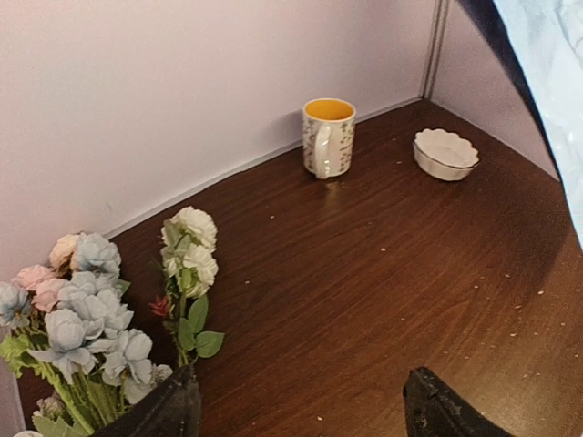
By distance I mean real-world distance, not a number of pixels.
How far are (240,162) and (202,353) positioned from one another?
37.2 centimetres

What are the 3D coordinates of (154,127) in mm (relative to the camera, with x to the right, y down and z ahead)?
(-229, -160, 431)

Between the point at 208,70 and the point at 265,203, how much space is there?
240 millimetres

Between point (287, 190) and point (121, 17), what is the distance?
1.259 ft

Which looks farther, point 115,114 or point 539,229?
point 539,229

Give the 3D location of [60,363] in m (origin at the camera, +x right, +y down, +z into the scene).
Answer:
(-0.208, 0.118, 0.193)

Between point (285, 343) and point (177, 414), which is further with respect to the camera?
point (285, 343)

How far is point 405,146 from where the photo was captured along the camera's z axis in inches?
24.39

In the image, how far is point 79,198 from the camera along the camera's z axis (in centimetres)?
41.3

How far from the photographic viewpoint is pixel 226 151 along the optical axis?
1.801ft

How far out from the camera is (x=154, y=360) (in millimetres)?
330

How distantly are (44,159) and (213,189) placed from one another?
0.984 ft

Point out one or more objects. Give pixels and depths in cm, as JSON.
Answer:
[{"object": "flowers", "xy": [92, 309], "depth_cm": 23.4}]

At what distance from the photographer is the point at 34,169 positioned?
334 millimetres

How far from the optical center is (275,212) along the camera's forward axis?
19.34 inches

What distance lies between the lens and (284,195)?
1.704 feet

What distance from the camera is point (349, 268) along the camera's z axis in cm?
41.7

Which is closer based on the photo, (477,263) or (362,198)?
(477,263)
